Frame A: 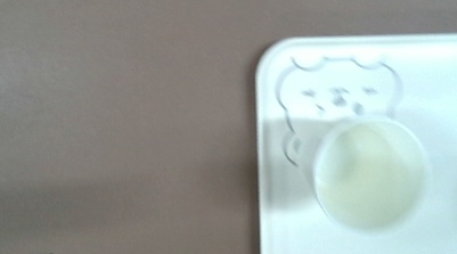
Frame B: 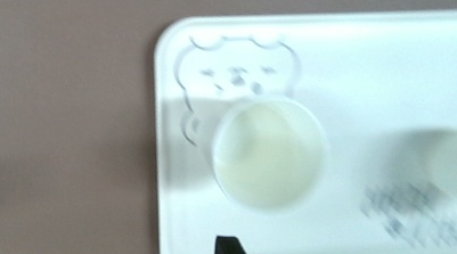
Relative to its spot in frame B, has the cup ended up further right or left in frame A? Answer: right
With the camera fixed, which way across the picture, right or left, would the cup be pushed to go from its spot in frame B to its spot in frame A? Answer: right
